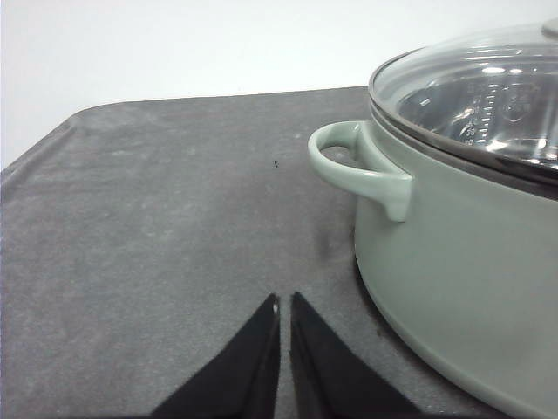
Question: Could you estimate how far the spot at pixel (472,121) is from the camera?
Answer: About 30.7 centimetres

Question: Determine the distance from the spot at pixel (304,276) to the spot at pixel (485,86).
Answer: About 19.9 centimetres

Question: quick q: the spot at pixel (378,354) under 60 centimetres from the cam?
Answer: Yes

